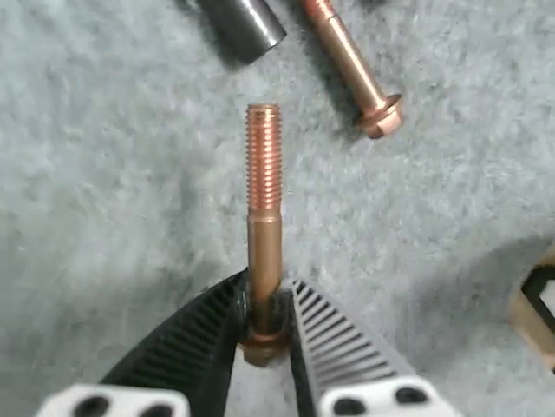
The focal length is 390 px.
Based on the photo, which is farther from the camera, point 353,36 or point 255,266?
point 353,36

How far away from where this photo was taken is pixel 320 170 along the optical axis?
160 mm

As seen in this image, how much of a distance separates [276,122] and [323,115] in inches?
1.80

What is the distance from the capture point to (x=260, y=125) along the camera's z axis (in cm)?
10.8

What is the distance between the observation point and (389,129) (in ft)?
0.476

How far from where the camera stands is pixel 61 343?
0.189m

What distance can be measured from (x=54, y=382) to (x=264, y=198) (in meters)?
0.168

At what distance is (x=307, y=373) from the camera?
0.264 feet

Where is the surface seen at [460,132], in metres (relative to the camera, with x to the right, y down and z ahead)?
(0.072, -0.030, 0.156)

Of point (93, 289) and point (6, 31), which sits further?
point (93, 289)

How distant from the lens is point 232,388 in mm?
205

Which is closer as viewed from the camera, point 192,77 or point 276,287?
point 276,287

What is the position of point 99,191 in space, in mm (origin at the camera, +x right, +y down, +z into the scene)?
(-73, -7, 160)

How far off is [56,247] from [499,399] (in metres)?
0.240

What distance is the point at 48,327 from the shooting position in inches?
7.30

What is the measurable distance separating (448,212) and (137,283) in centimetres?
14.1

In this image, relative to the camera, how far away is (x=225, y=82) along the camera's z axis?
145 mm

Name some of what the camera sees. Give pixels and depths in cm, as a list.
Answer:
- bolt (263, 191): 11.1 cm
- sleeve (246, 23): 12.7 cm
